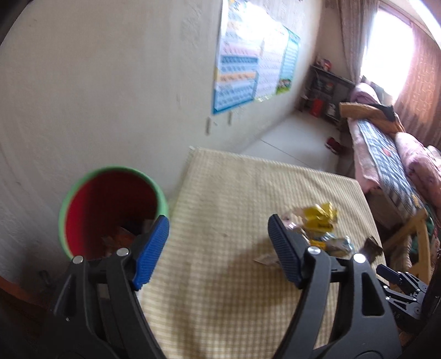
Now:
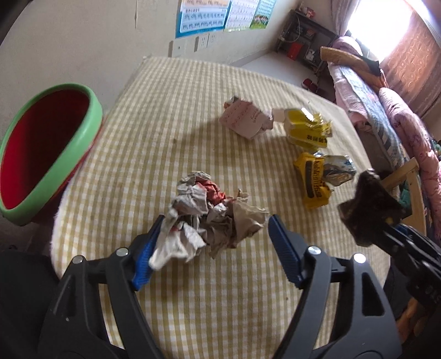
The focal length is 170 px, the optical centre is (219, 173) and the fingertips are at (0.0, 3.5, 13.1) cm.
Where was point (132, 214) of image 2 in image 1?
[197, 282]
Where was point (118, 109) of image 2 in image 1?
[180, 204]
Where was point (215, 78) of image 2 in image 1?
[251, 175]
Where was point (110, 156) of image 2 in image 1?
[180, 243]
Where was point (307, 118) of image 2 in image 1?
[318, 212]
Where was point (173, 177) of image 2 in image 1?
[224, 261]
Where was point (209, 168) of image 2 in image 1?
[248, 255]
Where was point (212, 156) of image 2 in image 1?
[250, 247]
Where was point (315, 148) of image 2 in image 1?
[324, 233]
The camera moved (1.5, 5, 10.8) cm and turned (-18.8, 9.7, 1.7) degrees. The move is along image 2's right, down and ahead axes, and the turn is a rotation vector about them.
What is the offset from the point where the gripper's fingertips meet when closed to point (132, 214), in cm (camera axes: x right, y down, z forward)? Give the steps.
Match in image 1: (197, 282)
Lens distortion: too large to triangulate
Depth by eye: about 14.6 cm
Right of the camera: about -8.5 cm
Down from the camera: about 3.9 cm
From the fingertips = (right, down, depth) - fingertips = (-8.5, 3.9, 14.6) - (0.0, 3.5, 13.1) = (-8.5, 0.4, 1.5) cm
Is that point where the fingertips would close? no
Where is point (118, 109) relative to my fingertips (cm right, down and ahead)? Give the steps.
Match in image 1: (180, 204)
Lens distortion: too large to triangulate
Depth by eye: about 20.2 cm
Right of the camera: about -14.6 cm
Down from the camera: about -9.3 cm
From the fingertips = (right, down, depth) - fingertips = (-14.6, -9.3, 20.2) - (0.0, 3.5, 13.1) = (-14.6, -12.8, 7.1) cm
Is that point where the fingertips would close? no
